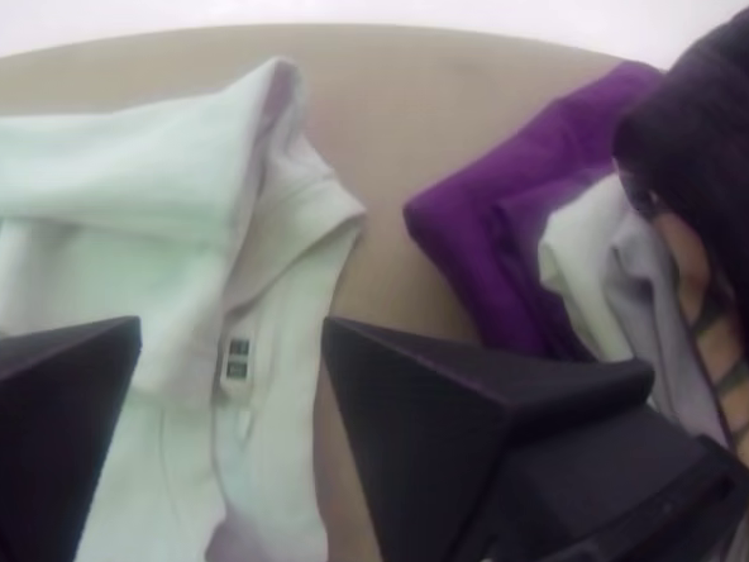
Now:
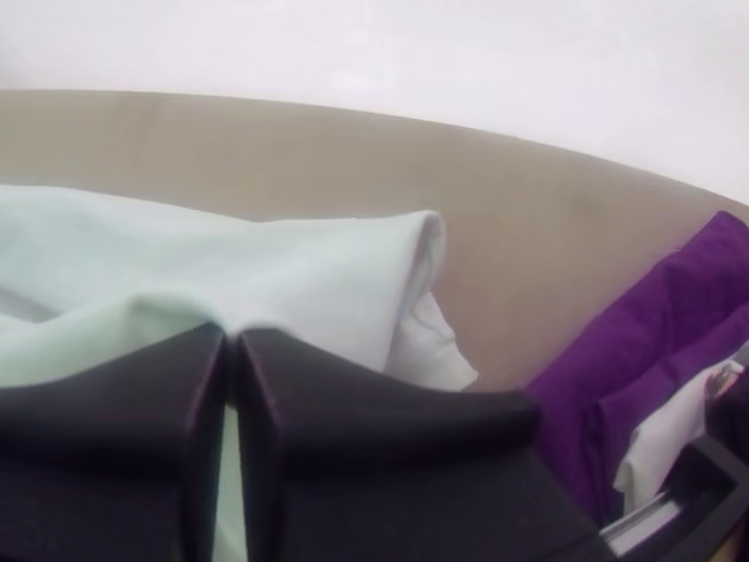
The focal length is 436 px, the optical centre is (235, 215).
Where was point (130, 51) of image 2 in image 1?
[51, 21]
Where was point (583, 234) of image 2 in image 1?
[469, 91]
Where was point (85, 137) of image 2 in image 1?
[6, 81]
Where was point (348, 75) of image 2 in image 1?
[246, 13]
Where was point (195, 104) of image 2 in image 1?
[99, 38]
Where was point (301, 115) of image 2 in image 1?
[190, 31]
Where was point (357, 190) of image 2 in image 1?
hidden
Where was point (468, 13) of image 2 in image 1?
out of view
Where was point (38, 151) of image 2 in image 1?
out of view
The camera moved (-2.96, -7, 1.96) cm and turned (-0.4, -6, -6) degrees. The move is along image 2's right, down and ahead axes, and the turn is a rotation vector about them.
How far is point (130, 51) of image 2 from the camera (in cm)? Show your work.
In image 1: (51, 21)
Lens distortion: too large to triangulate
Depth by eye ≈ 43.2 cm
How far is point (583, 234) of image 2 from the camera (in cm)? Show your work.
In image 1: (469, 91)
Lens distortion: too large to triangulate
Depth by eye ≈ 18.9 cm
